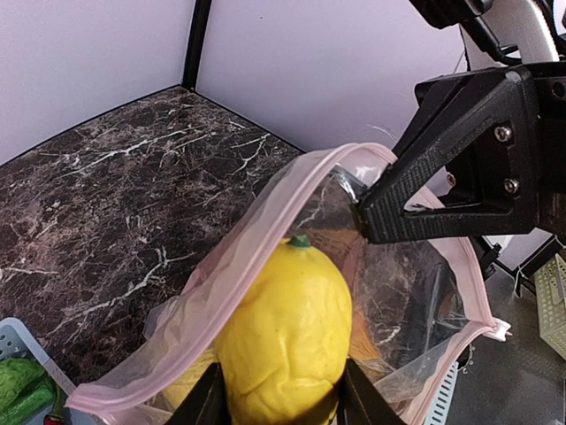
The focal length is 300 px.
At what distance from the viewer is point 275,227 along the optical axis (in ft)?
0.278

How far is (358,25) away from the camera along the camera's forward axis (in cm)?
50.9

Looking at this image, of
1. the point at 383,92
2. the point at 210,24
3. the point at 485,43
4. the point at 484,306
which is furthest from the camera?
the point at 210,24

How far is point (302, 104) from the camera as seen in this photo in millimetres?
670

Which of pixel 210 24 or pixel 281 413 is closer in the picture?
pixel 281 413

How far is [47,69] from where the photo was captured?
1.333ft

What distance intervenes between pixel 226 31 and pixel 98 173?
474 mm

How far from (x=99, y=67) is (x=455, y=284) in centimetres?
69.0

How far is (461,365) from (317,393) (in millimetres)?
466

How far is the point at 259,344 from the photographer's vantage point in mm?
72

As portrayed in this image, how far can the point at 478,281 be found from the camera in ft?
0.373

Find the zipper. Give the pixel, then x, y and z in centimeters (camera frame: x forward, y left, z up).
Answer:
(279, 227), at (8.4, -0.1, -0.4)

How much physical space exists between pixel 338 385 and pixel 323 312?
0.025 m

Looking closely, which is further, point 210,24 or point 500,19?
point 210,24

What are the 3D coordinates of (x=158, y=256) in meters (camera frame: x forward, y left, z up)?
(0.388, 0.158, -0.058)

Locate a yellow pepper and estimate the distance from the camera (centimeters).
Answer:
[283, 336], 7.2 centimeters

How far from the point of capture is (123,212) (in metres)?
0.418

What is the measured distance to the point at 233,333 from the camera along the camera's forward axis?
76 mm

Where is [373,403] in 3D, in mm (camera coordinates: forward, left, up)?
(64, -25, -48)
